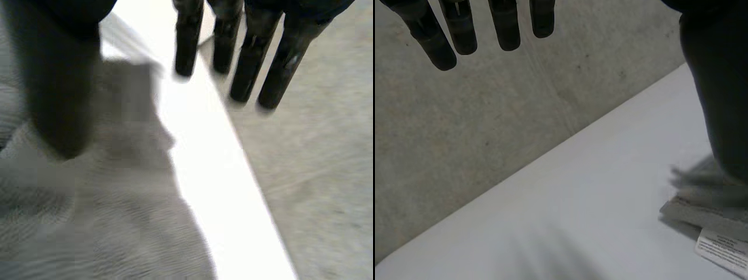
From the camera, how far is the point at [380, 57]?
~532 mm
Where along the depth axis is the point at [568, 206], counting from the camera?
~443 mm
The point at [561, 73] and the point at [605, 190]: which one is nearer to the camera?
The point at [605, 190]
What is the distance between the camera and the point at [537, 189]?
~537 mm
